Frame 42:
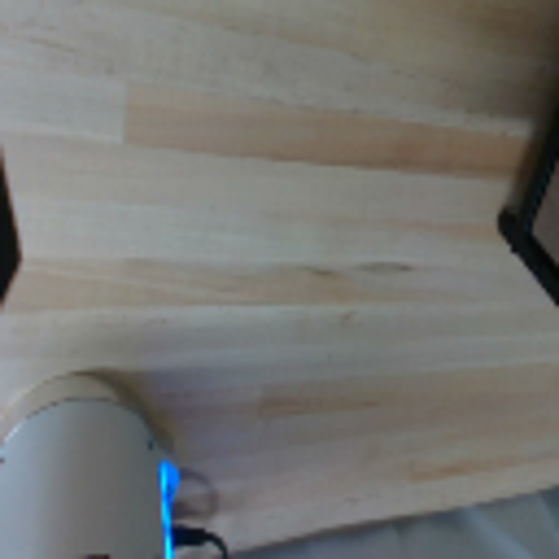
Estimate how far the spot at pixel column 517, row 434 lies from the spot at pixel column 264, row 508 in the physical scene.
About 14.7 inches

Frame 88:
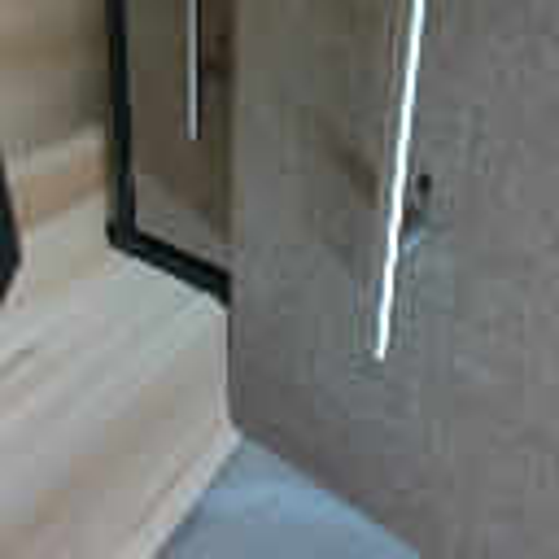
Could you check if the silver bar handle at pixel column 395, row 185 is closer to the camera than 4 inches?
No

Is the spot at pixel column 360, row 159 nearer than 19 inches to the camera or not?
Yes

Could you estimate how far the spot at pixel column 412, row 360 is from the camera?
About 9.9 inches

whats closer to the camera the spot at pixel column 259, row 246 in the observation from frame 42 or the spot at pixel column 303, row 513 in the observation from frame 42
The spot at pixel column 259, row 246 in the observation from frame 42

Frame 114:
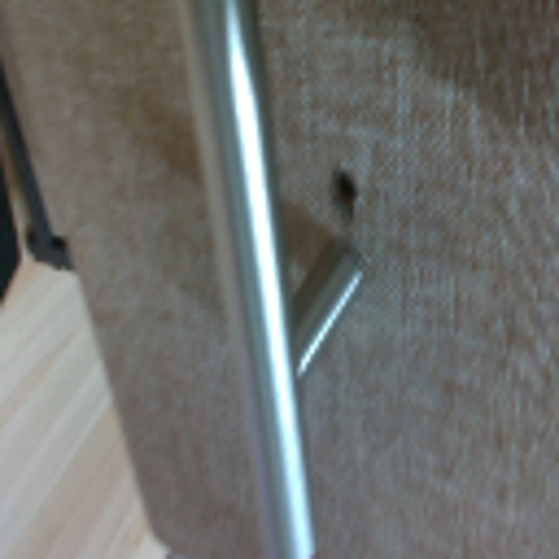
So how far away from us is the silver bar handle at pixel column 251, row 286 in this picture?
About 3.3 inches

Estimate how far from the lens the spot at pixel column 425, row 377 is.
About 4.8 inches

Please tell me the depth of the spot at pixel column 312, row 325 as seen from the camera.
About 4.3 inches

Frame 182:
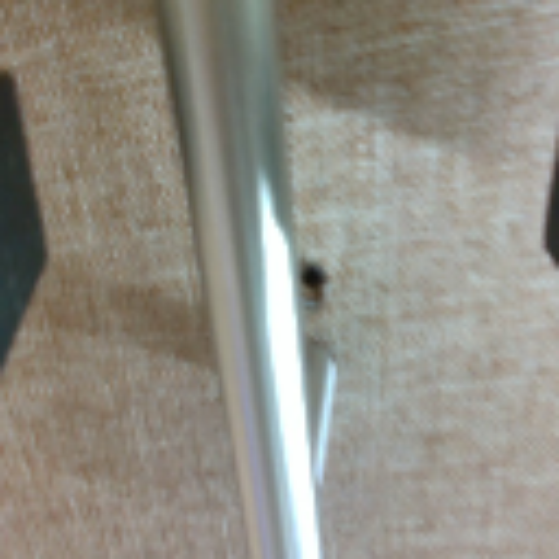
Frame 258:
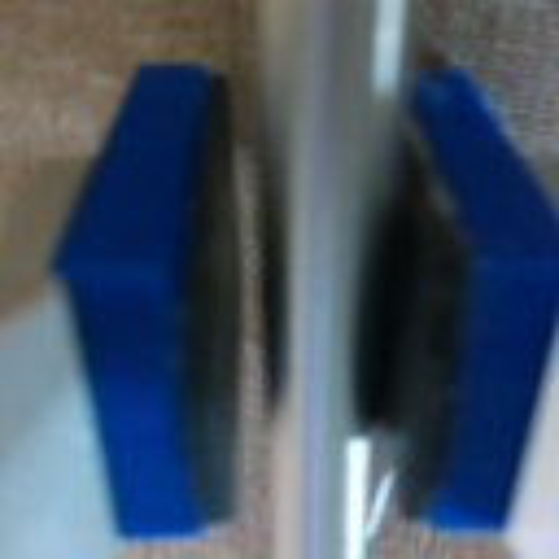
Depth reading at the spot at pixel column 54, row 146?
About 4.4 inches

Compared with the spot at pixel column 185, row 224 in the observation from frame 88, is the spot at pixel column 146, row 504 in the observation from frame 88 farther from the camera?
Yes

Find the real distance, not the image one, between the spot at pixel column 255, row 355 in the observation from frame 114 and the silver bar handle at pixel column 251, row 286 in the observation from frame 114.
About 0.4 inches

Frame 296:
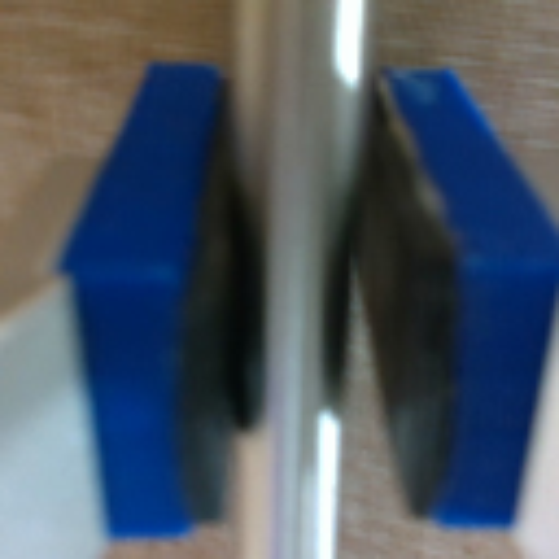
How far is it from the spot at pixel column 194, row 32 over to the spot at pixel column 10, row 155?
About 3.5 inches

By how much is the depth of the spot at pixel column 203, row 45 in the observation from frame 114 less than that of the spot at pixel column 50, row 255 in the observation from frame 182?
1.1 inches

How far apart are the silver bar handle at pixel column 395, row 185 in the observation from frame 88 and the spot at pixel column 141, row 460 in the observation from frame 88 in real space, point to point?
About 20.5 inches

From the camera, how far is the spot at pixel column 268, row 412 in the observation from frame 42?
About 22.1 inches

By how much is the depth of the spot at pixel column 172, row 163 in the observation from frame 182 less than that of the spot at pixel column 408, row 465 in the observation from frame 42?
23.9 inches

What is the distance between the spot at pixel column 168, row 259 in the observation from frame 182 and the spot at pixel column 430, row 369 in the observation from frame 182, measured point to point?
About 2.1 inches

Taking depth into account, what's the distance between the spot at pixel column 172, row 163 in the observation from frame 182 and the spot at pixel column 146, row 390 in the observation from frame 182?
About 1.5 inches

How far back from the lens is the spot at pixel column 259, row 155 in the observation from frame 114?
About 3.1 inches

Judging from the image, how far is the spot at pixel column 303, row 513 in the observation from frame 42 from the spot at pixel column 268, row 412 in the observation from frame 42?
About 6.1 inches

